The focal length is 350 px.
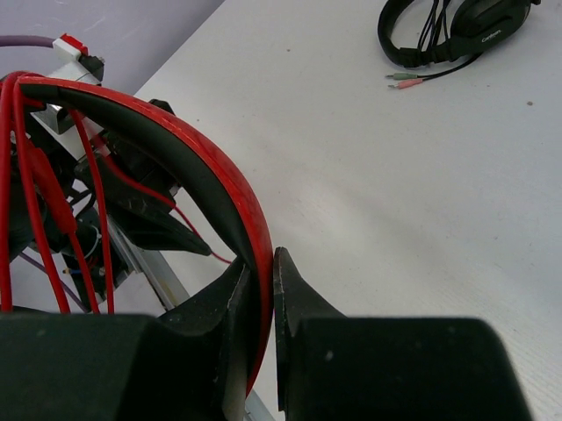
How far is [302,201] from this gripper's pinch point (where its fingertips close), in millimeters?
345

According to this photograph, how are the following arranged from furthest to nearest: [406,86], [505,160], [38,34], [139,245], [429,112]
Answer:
[38,34], [406,86], [429,112], [505,160], [139,245]

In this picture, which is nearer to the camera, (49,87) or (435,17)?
(49,87)

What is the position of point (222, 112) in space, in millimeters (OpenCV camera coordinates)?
(-110, -193, 645)

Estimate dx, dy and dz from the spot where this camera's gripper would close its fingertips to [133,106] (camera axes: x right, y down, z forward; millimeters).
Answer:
(-42, -52, -39)

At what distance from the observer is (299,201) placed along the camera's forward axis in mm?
493

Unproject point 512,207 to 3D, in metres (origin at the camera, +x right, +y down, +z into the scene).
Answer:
(0.254, -0.009, 0.374)

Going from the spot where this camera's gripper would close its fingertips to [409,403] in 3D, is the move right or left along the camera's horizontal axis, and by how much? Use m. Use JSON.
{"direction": "right", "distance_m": 0.017}

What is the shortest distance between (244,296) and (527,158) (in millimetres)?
421

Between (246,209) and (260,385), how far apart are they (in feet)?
1.174

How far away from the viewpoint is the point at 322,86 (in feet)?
1.862

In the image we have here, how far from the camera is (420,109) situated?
47.4 cm

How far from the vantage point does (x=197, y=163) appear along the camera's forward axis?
112 millimetres

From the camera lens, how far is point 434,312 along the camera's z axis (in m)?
0.363

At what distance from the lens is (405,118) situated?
477 millimetres

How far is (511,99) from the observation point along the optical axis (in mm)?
425

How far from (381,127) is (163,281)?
15.74 inches

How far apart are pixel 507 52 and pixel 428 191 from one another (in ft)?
0.749

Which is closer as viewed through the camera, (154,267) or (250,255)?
(250,255)

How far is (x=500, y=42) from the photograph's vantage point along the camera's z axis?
46.4 cm

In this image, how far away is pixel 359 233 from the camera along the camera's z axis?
43.5 cm

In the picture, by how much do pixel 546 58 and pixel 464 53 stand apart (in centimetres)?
9.5

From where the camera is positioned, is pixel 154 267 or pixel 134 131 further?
pixel 154 267

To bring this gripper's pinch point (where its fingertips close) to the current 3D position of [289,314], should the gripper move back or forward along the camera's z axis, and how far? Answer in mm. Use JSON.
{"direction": "back", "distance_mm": 68}

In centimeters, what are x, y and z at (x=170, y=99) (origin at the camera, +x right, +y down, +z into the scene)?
(-23.8, -25.0, 73.7)

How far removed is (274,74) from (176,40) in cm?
35.8

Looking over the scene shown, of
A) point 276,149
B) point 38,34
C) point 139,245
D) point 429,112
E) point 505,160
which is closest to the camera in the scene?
point 139,245
